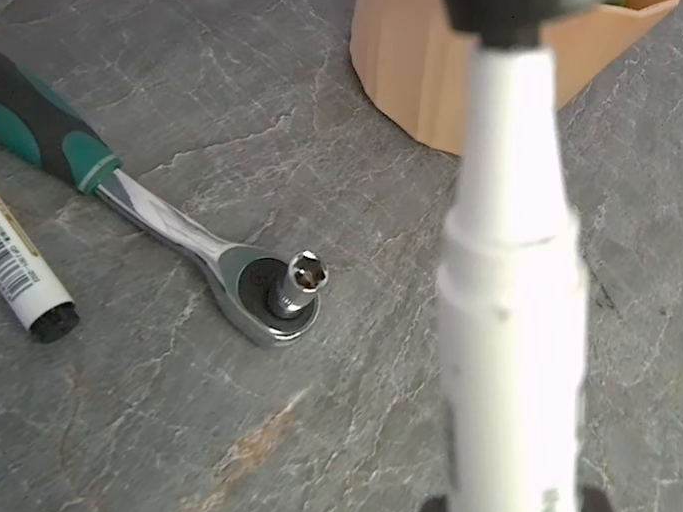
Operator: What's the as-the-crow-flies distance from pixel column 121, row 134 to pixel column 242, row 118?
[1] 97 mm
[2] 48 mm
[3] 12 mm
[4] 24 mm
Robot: [2]
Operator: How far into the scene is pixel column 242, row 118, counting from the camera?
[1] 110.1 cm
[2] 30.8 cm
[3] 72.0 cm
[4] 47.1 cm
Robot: [2]
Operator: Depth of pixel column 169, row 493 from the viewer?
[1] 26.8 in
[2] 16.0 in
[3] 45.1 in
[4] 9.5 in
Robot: [4]
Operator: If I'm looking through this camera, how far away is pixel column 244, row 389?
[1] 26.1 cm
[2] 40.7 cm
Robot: [1]
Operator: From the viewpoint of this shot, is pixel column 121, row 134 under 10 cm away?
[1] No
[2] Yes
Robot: [1]
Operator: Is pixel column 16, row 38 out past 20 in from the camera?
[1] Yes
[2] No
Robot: [2]
